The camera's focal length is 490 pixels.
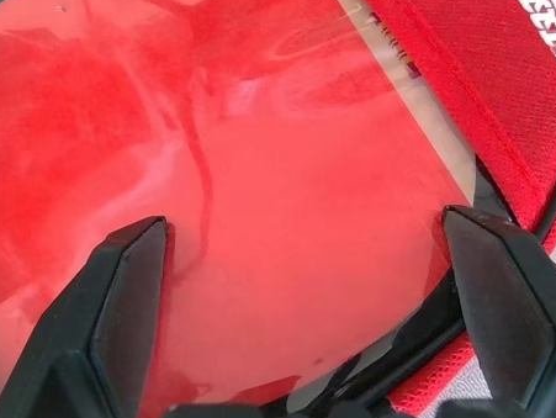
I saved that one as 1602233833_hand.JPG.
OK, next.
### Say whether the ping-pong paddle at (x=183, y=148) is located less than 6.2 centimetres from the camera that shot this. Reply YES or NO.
NO

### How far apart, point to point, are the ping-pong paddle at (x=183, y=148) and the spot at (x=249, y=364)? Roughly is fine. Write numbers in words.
seven centimetres

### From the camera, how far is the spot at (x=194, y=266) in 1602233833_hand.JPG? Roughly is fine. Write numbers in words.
thirteen centimetres

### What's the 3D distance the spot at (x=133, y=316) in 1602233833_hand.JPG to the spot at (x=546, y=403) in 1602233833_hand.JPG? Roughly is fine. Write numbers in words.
eight centimetres

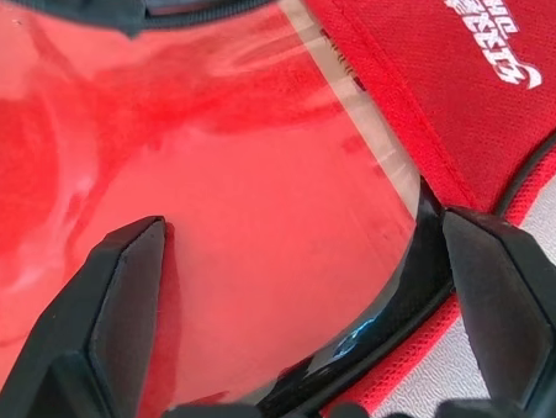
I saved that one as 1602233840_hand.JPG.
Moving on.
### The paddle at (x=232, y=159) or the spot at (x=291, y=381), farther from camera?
the paddle at (x=232, y=159)

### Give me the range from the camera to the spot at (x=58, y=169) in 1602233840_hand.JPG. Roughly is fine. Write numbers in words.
fifteen centimetres

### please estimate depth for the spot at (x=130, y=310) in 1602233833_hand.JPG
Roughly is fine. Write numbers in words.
ten centimetres

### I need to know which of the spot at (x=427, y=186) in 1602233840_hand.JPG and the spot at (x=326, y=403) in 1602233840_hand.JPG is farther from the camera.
the spot at (x=427, y=186) in 1602233840_hand.JPG

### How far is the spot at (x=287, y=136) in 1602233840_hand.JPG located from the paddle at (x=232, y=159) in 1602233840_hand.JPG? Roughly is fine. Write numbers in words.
two centimetres

